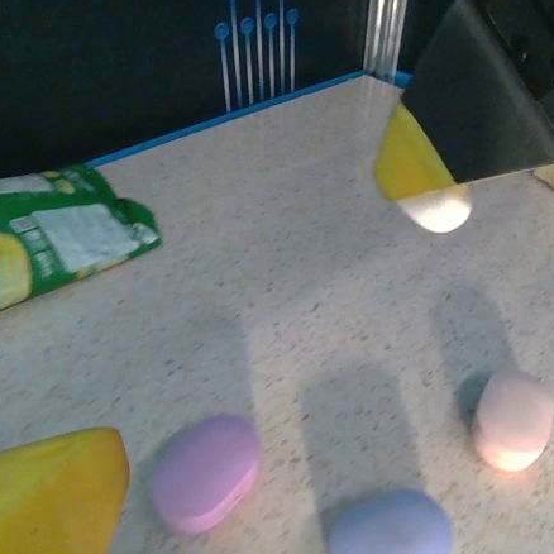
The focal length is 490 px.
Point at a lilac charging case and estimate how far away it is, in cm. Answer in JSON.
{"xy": [206, 469], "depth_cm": 23.8}
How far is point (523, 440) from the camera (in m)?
0.262
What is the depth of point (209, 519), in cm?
22.9
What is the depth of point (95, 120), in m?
0.500
